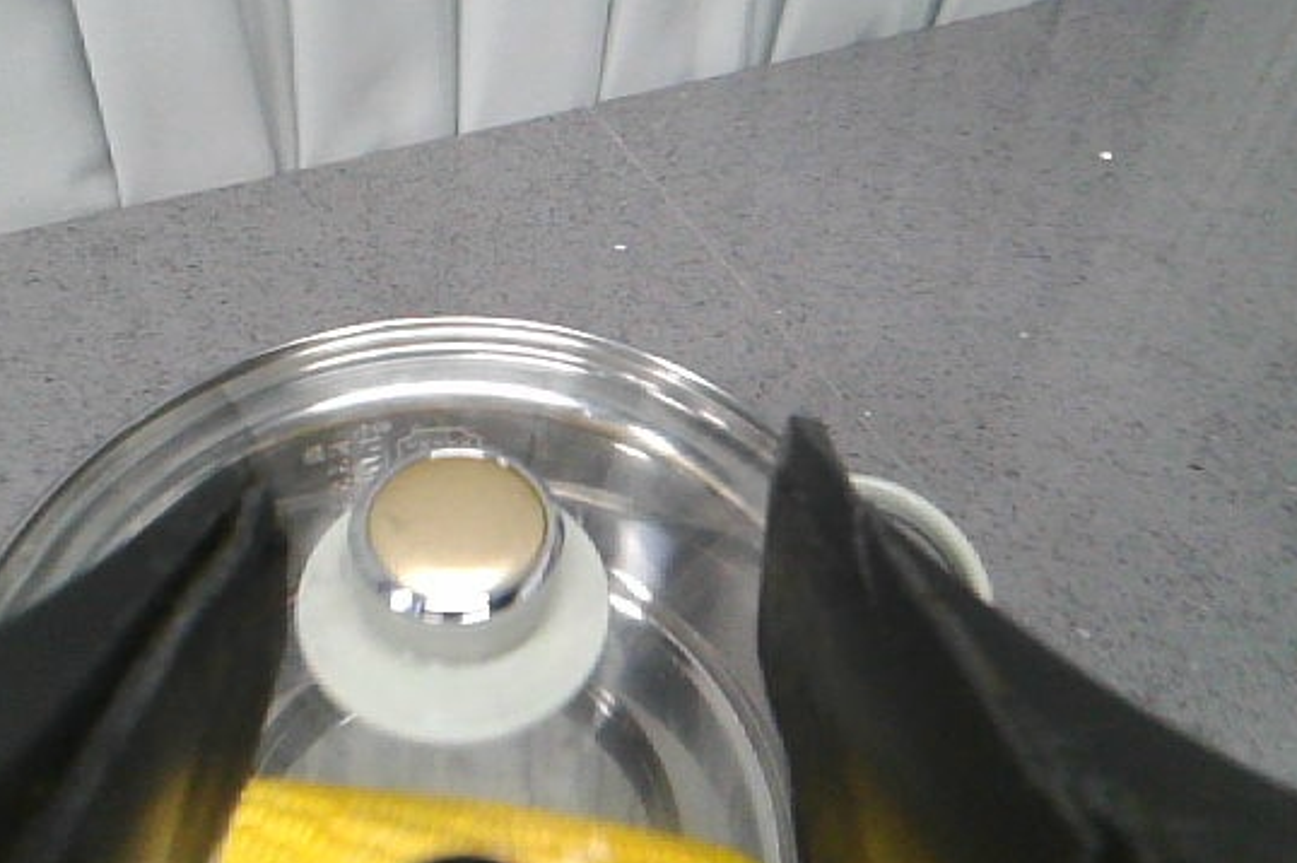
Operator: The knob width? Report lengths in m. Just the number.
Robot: 0.060
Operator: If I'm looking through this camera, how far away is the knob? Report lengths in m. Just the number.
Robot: 0.241
